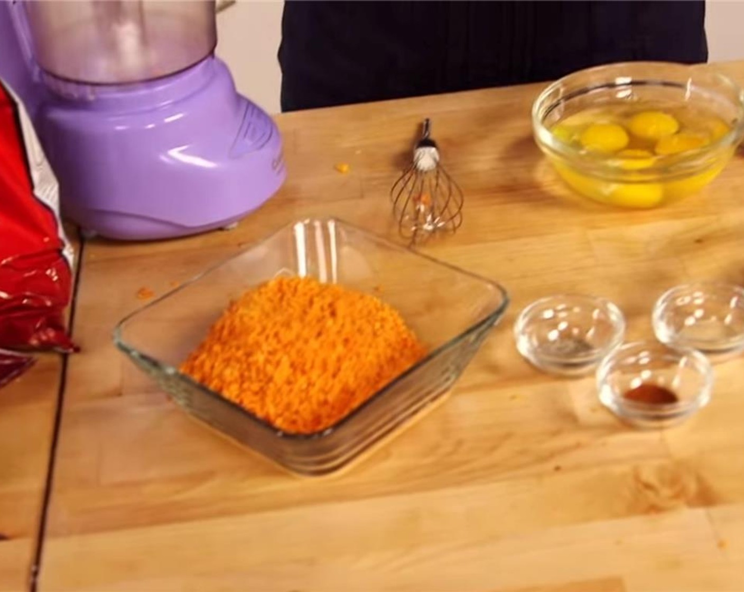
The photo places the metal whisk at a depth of 4.5 ft.
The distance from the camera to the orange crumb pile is 3.8 ft.
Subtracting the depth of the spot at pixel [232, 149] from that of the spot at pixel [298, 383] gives -0.6 ft.
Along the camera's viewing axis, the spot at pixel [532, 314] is 4.1 ft out.
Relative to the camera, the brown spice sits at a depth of 3.8 ft.
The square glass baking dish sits 4.2 ft from the camera.
